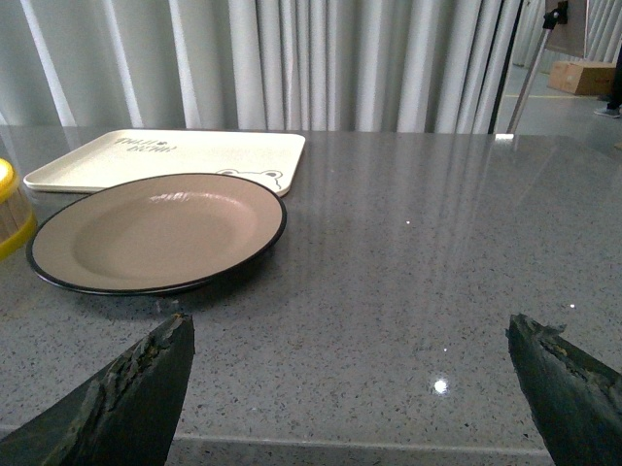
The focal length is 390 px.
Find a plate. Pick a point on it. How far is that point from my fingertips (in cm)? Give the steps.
Where the fingertips would meet: pixel (341, 324), depth ≈ 10.0 cm
Plate: pixel (158, 235), depth ≈ 39.2 cm
Ahead = object depth - fingertip depth = 39.2 - 10.0 = 29.2 cm
Right of the fingertips ≈ -16.2 cm
Down from the fingertips ≈ -2.5 cm
Distance = √(ahead² + right² + down²) = √(29.2² + (-16.2)² + (-2.5)²) = 33.5 cm
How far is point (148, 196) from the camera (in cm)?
43.2
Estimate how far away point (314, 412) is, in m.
0.239
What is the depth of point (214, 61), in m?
0.759
